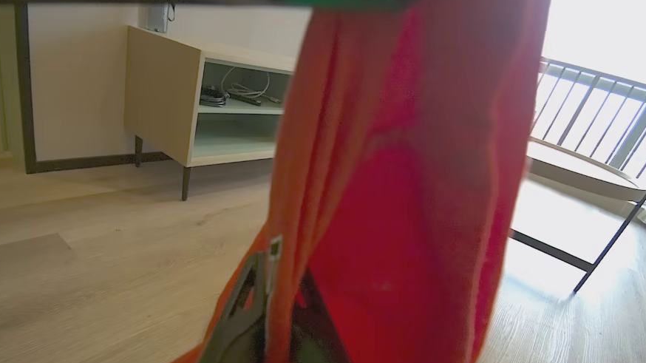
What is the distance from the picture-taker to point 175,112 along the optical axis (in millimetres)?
1150

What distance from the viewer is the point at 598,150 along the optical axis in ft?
10.63

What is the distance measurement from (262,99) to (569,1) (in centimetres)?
304.2

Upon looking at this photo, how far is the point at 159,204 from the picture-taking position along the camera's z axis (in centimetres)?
119.4

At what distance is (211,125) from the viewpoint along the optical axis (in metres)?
1.57

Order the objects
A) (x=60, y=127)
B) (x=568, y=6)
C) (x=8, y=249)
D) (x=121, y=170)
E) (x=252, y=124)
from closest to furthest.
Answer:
1. (x=8, y=249)
2. (x=60, y=127)
3. (x=121, y=170)
4. (x=252, y=124)
5. (x=568, y=6)

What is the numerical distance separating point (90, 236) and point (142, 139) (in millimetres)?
582

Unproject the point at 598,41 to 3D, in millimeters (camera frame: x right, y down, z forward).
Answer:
(2180, -1112, 3231)

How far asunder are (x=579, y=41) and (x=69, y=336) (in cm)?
395.5

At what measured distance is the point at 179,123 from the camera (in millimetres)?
1146

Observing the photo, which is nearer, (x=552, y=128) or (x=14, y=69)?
(x=14, y=69)

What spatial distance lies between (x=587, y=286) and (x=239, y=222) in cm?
146.2

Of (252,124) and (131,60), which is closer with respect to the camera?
(131,60)

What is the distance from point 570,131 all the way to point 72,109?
362.8 cm

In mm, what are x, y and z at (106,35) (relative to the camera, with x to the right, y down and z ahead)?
(-739, -501, 1177)

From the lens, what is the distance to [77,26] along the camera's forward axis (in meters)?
1.10

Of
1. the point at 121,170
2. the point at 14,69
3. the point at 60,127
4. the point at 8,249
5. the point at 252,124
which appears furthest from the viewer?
the point at 252,124

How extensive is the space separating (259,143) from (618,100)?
3075 mm

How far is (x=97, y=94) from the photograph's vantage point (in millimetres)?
1227

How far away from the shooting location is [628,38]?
314.8 centimetres

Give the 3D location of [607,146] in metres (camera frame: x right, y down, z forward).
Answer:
(2.267, -0.273, 3.231)

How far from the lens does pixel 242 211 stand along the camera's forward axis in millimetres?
1329

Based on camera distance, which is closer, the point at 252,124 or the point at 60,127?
the point at 60,127
